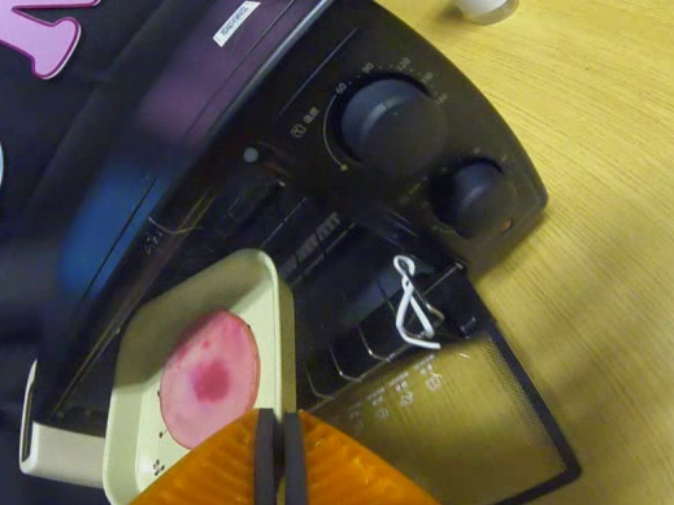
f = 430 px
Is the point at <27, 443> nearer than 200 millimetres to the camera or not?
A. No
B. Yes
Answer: A.
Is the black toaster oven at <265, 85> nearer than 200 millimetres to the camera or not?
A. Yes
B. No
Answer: A.
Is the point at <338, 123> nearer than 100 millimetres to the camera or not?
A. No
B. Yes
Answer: A.
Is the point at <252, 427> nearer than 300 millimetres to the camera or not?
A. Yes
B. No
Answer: A.
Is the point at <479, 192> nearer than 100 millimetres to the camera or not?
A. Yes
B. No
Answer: B.
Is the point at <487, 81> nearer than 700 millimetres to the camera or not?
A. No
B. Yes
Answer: B.
